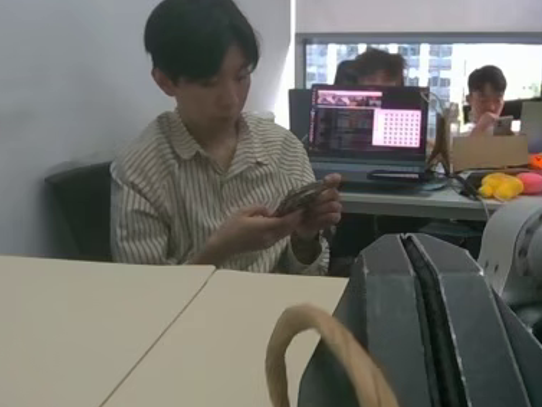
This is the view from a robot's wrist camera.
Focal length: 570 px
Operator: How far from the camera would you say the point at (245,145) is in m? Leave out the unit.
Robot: 1.069
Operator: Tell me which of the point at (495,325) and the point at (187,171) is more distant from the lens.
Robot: point at (187,171)
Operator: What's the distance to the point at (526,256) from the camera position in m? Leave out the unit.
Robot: 0.288
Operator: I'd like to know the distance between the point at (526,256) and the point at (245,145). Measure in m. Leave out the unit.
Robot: 0.813
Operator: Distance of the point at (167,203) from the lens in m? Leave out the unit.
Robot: 1.020
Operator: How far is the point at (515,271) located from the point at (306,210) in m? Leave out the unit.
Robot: 0.612
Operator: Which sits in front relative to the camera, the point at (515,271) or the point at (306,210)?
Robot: point at (515,271)
